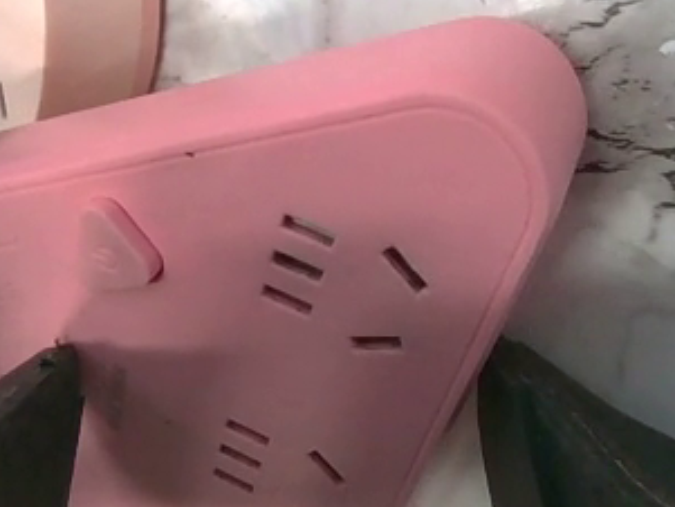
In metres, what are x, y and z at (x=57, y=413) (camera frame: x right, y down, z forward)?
(-0.041, 0.023, 0.128)

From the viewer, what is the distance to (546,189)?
10.4cm

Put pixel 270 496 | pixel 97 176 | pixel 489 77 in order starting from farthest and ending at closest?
pixel 270 496 → pixel 97 176 → pixel 489 77

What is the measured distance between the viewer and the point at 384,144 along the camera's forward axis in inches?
4.13

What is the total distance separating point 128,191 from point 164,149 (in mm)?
10

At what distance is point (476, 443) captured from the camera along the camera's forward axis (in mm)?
163

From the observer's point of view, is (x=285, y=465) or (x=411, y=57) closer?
(x=411, y=57)

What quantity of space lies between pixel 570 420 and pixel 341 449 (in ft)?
0.14

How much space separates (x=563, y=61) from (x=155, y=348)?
0.249 feet

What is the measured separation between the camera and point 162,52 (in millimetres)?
195

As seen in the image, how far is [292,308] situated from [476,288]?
0.089ft

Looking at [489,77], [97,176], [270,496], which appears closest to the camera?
[489,77]

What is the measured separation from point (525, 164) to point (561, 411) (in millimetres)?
31

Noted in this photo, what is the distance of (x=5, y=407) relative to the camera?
0.11 meters

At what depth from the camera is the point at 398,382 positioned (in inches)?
4.99

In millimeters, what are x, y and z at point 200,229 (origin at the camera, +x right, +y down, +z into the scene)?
(-19, -3, 123)

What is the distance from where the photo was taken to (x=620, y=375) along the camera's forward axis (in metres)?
0.14

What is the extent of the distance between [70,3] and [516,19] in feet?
0.30

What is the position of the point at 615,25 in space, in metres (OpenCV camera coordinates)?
(0.039, -0.032, 0.122)

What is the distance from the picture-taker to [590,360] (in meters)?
0.14

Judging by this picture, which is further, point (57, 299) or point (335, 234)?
point (57, 299)

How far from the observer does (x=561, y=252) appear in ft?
0.46

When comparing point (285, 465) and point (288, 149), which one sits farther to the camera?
point (285, 465)
